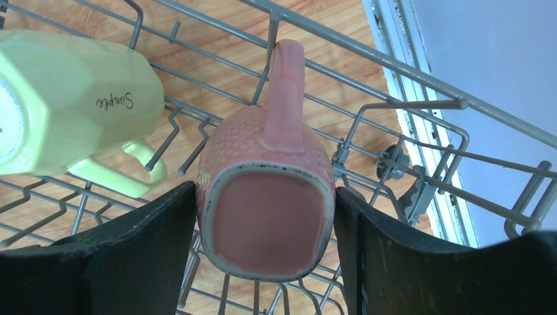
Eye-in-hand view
the green mug at (82, 95) observed depth: 14 cm.
